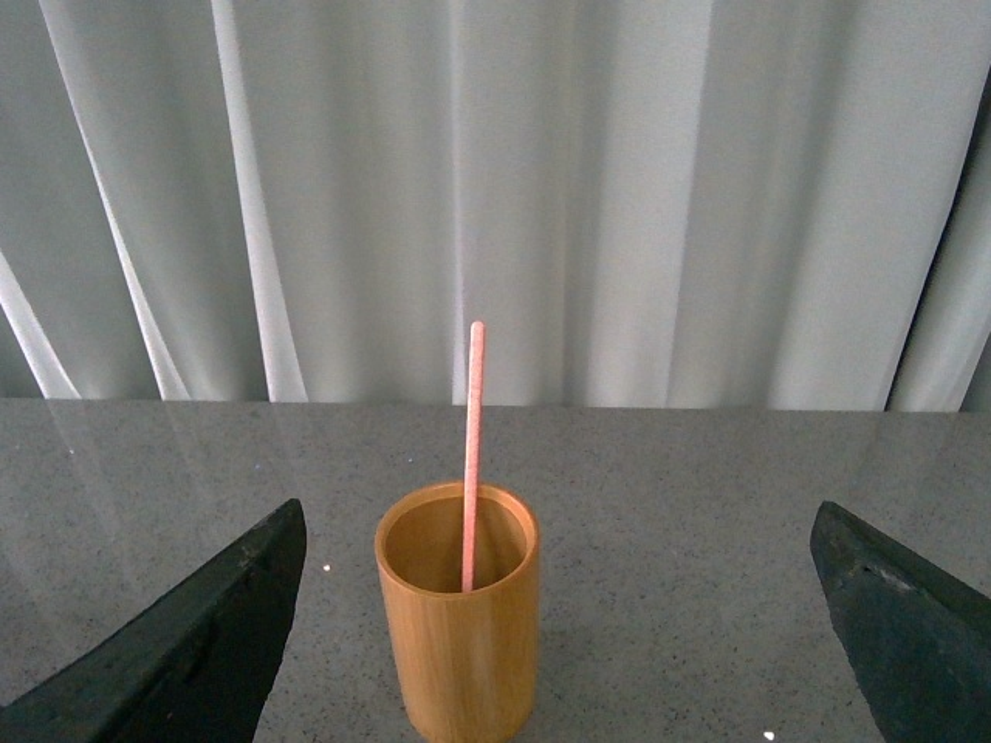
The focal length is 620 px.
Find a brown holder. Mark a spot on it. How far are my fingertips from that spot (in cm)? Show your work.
Where the fingertips would meet: at (544, 517), depth ~ 10.0 cm
Brown holder: at (462, 646), depth ~ 29.6 cm
Forward = object depth - fingertip depth = 29.6 - 10.0 = 19.6 cm
Right of the fingertips ~ -2.4 cm
Down from the fingertips ~ 10.6 cm
Distance = sqrt(forward**2 + right**2 + down**2) = sqrt(19.6**2 + (-2.4)**2 + 10.6**2) = 22.4 cm
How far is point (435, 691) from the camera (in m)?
0.320
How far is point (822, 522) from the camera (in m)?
0.096
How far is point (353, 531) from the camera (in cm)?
50.6
